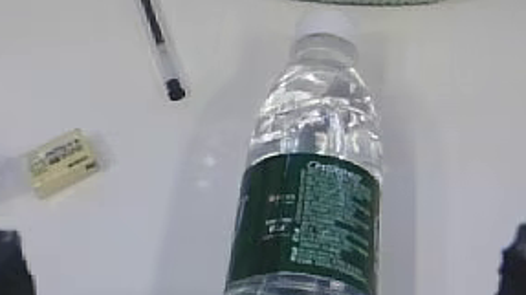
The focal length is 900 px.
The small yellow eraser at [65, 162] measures 31 millimeters across.
